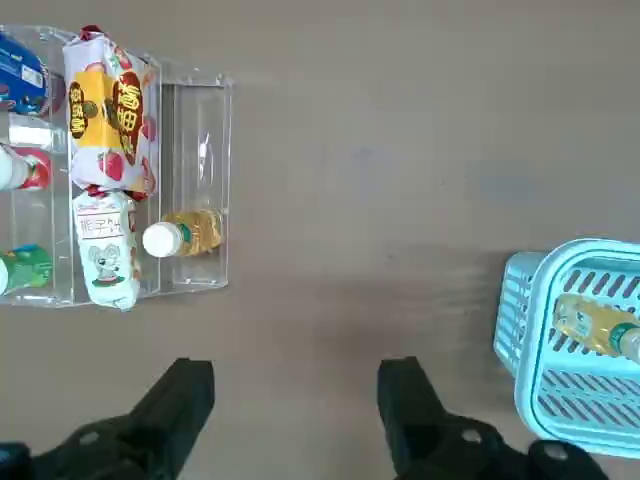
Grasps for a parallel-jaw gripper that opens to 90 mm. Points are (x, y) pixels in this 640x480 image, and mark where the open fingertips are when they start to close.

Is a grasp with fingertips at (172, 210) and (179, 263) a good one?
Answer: Yes

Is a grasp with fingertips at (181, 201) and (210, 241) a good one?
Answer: No

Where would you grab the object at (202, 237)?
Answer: [[157, 218], [185, 258]]

